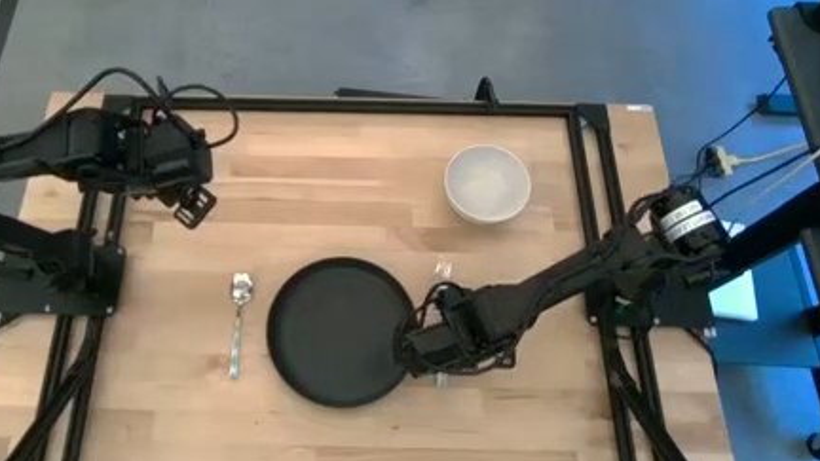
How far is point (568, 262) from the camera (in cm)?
70.3
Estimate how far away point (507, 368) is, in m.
0.912
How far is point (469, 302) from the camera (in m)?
0.766
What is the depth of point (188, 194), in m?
0.805
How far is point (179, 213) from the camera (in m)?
0.807
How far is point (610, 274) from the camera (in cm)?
67.4
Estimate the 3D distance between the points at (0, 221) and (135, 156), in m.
0.280
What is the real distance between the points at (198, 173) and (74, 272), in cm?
34.3
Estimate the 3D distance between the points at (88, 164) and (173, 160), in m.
0.093
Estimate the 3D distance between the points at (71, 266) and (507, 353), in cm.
66.5
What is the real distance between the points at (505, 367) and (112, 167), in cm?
62.6
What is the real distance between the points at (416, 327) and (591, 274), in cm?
30.3
